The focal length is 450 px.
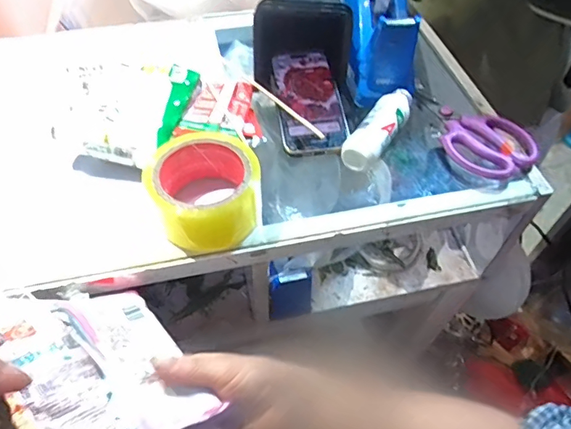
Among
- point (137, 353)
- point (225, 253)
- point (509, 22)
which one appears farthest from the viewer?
point (509, 22)

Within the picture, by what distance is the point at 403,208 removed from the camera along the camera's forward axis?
1.468 ft

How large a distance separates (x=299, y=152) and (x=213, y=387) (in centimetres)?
25.7

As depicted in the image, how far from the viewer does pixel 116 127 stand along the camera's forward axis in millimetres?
446

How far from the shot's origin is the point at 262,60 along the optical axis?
1.721 ft

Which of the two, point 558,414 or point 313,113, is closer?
point 558,414

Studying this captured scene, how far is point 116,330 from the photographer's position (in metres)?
0.341

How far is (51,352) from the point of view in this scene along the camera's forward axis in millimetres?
307

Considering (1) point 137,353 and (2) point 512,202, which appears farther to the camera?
(2) point 512,202

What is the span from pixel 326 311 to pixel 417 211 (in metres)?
0.188

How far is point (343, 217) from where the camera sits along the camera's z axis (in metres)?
0.446

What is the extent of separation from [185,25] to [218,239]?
39.6 centimetres

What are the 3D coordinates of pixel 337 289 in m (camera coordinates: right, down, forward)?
(0.067, 0.095, 0.580)

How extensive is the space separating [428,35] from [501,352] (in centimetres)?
87.1

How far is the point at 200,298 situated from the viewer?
0.566 m

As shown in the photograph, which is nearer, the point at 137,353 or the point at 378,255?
the point at 137,353

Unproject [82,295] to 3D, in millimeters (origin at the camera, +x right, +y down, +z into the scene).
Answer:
(-176, 70, 394)

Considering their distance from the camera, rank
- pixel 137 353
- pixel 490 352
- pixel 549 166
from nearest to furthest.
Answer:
pixel 137 353
pixel 490 352
pixel 549 166

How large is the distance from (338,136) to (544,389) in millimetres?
969

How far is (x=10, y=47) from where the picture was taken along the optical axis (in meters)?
0.632

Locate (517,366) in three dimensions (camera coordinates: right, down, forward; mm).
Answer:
(574, 376, 1121)

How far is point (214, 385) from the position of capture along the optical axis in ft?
1.039

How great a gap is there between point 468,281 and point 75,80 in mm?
540
